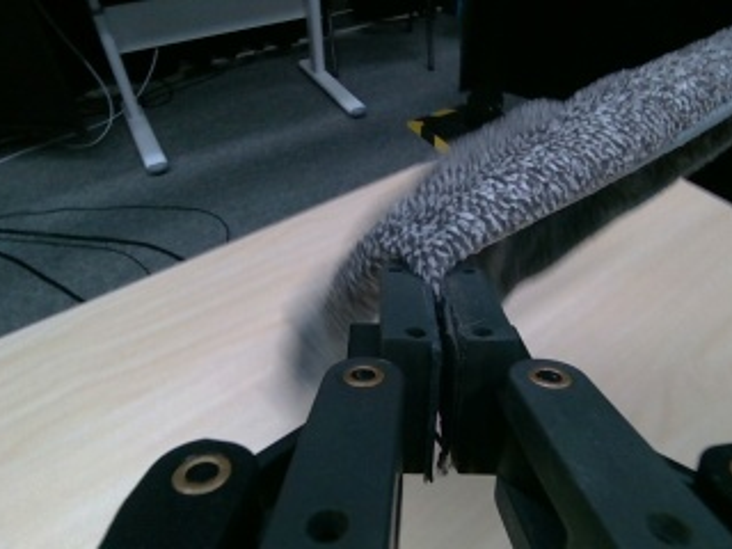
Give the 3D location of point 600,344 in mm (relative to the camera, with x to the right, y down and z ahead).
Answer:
(190, 56, 394)

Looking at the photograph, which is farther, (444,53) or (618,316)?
(444,53)

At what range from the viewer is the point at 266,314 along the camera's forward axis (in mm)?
423

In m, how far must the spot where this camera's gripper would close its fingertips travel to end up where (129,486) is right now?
0.300

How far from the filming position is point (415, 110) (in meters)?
1.986

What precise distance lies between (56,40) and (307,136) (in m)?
0.902

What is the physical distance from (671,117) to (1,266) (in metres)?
1.664

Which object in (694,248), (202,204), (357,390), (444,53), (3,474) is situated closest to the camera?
(357,390)

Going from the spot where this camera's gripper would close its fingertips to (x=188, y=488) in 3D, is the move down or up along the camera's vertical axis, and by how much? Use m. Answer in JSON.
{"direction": "down", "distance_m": 0.017}

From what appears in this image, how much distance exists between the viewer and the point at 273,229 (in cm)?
49.8

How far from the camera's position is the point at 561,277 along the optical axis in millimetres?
444

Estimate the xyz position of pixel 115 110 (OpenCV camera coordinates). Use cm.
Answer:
(-97.3, -63.7, 196.0)

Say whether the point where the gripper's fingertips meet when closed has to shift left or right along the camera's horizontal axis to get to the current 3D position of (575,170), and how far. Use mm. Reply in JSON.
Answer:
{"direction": "right", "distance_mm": 41}

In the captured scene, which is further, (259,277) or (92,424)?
(259,277)

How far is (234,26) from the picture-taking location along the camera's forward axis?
75.41 inches

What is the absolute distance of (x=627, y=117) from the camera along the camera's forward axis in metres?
0.137

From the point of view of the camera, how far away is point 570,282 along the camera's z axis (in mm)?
440

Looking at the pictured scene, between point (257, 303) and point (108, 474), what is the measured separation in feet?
0.543

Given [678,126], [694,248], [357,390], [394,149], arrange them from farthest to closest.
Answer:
[394,149] → [694,248] → [678,126] → [357,390]

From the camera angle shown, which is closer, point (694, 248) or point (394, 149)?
point (694, 248)

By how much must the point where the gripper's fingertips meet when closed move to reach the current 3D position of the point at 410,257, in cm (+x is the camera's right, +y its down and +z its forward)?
(-0.3, -1.2, 0.9)

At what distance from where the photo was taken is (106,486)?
1.070 ft

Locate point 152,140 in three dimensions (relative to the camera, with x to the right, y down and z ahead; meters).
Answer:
(-0.746, -0.468, 1.758)

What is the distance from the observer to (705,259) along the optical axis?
0.455 metres

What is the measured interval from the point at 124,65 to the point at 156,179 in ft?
1.987

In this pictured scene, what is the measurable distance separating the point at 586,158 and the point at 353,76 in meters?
2.239

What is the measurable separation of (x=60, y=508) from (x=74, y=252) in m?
1.297
